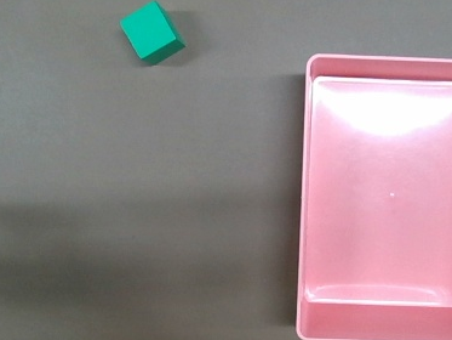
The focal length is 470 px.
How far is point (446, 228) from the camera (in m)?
0.619
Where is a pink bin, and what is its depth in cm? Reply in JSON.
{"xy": [415, 140], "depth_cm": 59.8}
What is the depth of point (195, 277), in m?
0.639
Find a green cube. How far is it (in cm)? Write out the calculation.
Position in the image: (154, 37)
Edge pixels: (132, 46), (171, 22)
Size in the image = √((171 − 132)² + (46 − 22)²) = 46 px
Actual size ≈ 5.4 cm
Distance = focal length × actual size / size in the image = 470 × 5.4 / 46 = 55.2 cm
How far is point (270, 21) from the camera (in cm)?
57.5
